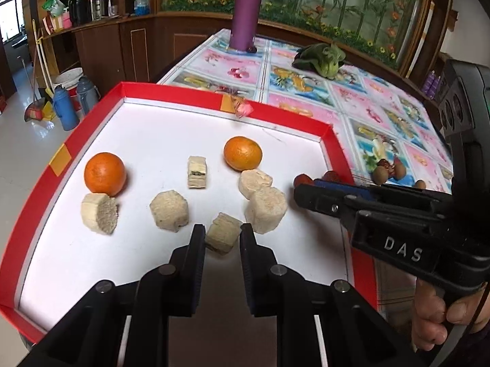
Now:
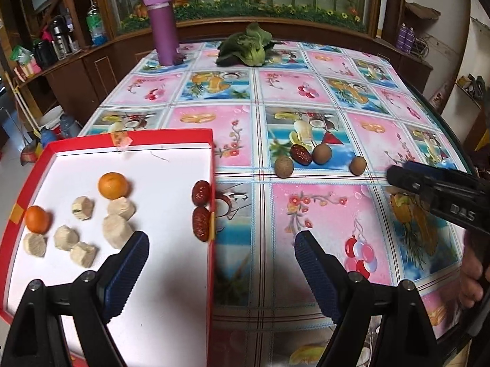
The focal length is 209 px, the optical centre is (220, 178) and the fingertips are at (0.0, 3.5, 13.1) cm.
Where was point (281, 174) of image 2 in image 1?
[380, 180]
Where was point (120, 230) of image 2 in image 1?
[283, 208]
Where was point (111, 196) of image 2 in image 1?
[246, 166]
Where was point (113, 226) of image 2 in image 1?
[273, 201]
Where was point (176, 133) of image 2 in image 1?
[294, 117]
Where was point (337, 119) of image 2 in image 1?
[399, 146]
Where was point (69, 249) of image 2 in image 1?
[178, 228]
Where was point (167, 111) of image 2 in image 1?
[261, 94]
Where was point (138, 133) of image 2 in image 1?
[258, 104]
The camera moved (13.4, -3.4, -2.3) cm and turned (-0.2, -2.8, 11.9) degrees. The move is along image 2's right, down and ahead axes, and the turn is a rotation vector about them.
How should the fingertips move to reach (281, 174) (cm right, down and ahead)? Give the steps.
Same point in image 1: (380, 180)
Lens distortion: too large to triangulate
Estimated depth ≈ 21.2 cm
Right of the camera ≈ 6.4 cm
Down from the camera ≈ -0.5 cm
Offset = (right, down, depth) − fingertips = (6.4, -0.5, 21.2) − (0.0, 3.5, 13.1) = (6.4, -4.0, 8.1) cm
Between the fingers? no
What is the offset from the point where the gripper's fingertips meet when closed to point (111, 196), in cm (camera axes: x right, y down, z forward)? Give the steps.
Same point in image 1: (246, 166)
Lens distortion: too large to triangulate
Estimated depth ≈ 18.7 cm
Right of the camera ≈ -10.8 cm
Down from the camera ≈ 1.8 cm
Offset = (right, down, depth) − fingertips = (-10.8, 1.8, 18.7) − (0.0, 3.5, 13.1) = (-10.8, -1.7, 5.6) cm
Between the fingers? no
